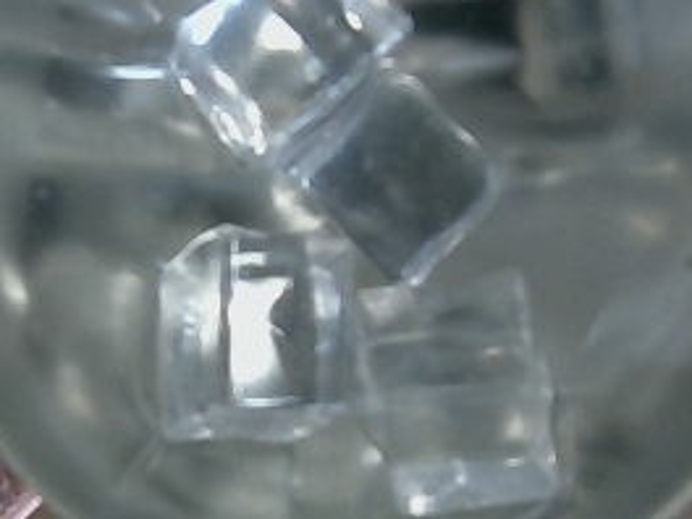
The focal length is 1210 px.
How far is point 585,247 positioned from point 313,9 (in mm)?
44

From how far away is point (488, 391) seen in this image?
0.441ft

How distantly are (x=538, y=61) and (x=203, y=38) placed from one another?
1.61 inches

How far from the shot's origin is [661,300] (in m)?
0.140

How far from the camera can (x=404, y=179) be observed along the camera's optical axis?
0.146m

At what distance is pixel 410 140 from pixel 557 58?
21 mm

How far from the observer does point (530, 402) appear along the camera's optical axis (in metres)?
0.133

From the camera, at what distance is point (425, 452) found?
13.1 centimetres

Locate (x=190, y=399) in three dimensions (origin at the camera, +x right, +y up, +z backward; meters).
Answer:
(-0.017, -0.015, -0.132)

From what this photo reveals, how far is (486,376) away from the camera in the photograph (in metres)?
0.135

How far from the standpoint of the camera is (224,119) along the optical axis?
14.8 centimetres

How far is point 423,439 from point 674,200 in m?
0.042

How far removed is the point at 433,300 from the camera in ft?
0.461

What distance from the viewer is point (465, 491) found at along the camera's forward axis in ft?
0.423

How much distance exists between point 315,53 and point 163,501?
0.058 m

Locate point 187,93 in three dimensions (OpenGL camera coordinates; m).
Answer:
(-0.019, 0.020, -0.148)

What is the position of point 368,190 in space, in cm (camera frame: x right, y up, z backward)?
(0.3, 0.8, -14.6)
